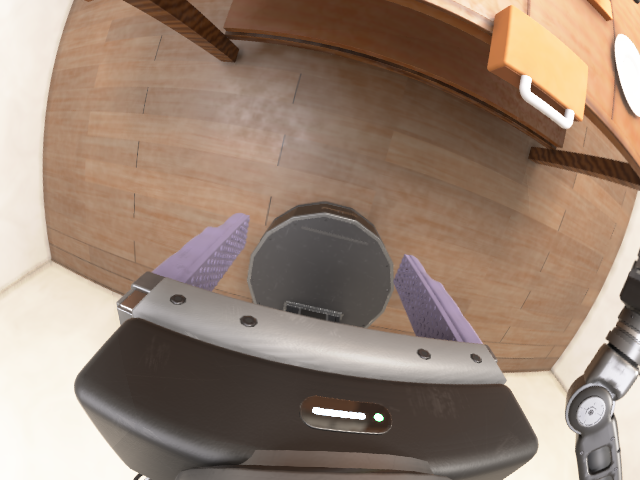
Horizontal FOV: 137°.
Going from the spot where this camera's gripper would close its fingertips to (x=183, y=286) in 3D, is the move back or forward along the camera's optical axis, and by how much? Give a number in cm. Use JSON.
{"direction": "back", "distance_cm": 11.5}

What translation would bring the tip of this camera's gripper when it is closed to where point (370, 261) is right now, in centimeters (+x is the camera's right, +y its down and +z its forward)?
(18.7, 7.4, 80.6)

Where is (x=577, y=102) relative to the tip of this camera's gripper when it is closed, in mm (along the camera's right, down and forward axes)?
(389, -217, 46)

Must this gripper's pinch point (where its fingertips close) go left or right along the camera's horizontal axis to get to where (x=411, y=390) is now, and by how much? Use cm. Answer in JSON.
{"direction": "right", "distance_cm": 1.8}

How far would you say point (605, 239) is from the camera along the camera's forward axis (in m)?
1.170

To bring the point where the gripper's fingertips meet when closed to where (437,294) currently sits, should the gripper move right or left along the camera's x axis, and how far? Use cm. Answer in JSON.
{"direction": "right", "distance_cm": 6.0}

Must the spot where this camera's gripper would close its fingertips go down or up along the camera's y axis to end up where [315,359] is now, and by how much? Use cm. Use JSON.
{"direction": "down", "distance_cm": 2.1}

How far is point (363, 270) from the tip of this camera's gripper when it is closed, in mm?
843

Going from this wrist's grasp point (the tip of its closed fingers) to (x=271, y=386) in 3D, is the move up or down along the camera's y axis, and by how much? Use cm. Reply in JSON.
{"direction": "down", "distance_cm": 2.2}

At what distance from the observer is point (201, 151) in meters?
1.099

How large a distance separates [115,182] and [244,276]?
0.911 m

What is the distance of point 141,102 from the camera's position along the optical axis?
1004 mm

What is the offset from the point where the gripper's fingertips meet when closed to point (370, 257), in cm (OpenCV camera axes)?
(18.5, 5.8, 80.1)

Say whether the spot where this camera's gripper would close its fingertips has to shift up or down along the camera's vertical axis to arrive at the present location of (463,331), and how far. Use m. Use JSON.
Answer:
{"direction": "down", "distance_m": 0.034}

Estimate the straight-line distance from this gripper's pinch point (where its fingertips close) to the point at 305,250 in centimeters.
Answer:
80.0

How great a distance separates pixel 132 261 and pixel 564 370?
3438mm

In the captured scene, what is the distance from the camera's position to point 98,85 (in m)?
0.949

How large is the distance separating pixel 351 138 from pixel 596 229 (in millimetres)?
1834

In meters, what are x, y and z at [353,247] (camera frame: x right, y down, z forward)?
(0.123, 0.027, 0.974)

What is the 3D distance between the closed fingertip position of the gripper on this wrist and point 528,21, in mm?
424
